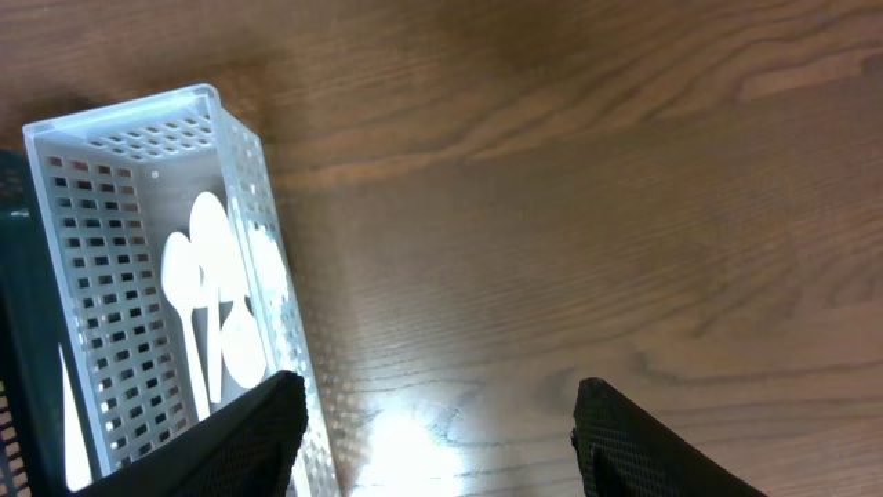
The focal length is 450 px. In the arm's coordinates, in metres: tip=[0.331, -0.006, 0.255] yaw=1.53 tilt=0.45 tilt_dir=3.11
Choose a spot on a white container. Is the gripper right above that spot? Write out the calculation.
White container: pixel (127, 158)
Going straight down, the gripper lands at: (440, 296)
Gap right in the picture ~ -0.241 m
Gap up in the picture ~ 0.106 m
Picture right, in the arm's axes = (cos(yaw), sin(yaw)) = (cos(1.53), sin(1.53)) = (0.041, 0.999)
Picture up, in the arm's axes = (-sin(yaw), cos(yaw)) = (-0.999, 0.041)
Move = gap right * picture right + gap up * picture up = -0.241 * (0.041, 0.999) + 0.106 * (-0.999, 0.041) = (-0.116, -0.236) m
Target = tip + move = (0.331, -0.006) + (-0.116, -0.236) = (0.215, -0.242) m
Distance to move = sqrt((-0.116)**2 + (-0.236)**2) = 0.263 m
Lined up (within 0.02 m)? 0.263 >= 0.02, so no
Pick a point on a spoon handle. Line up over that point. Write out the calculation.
Spoon handle: pixel (195, 366)
Going straight down, the gripper lands at: (440, 296)
Gap right in the picture ~ -0.198 m
Gap up in the picture ~ -0.057 m
Picture right, in the arm's axes = (cos(yaw), sin(yaw)) = (cos(1.53), sin(1.53)) = (0.041, 0.999)
Picture up, in the arm's axes = (-sin(yaw), cos(yaw)) = (-0.999, 0.041)
Move = gap right * picture right + gap up * picture up = -0.198 * (0.041, 0.999) + (-0.057) * (-0.999, 0.041) = (0.049, -0.200) m
Target = tip + move = (0.331, -0.006) + (0.049, -0.200) = (0.380, -0.206) m
Distance to move = sqrt(0.049**2 + (-0.200)**2) = 0.206 m
Already lined up (within 0.02 m)? 0.206 >= 0.02, so no
